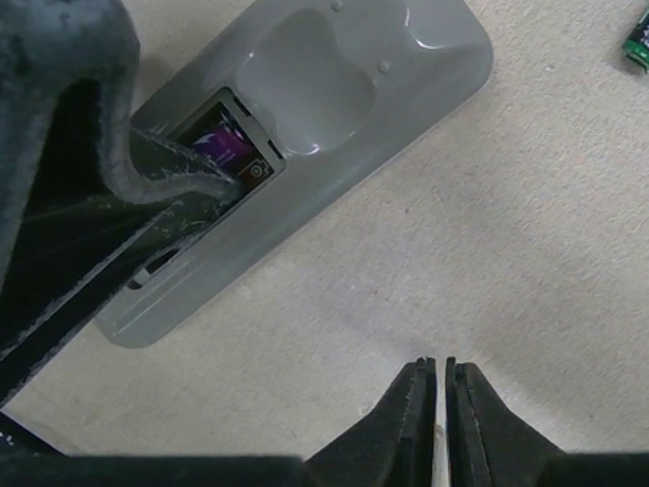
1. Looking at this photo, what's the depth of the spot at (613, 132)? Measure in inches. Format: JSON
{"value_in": 5.8}
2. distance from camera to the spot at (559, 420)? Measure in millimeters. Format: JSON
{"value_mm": 168}
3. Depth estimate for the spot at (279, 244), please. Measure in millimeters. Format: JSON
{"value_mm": 185}
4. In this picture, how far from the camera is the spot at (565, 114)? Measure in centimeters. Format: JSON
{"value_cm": 15.1}
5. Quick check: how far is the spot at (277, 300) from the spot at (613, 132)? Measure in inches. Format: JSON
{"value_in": 4.1}
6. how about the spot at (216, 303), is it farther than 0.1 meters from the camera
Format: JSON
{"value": true}
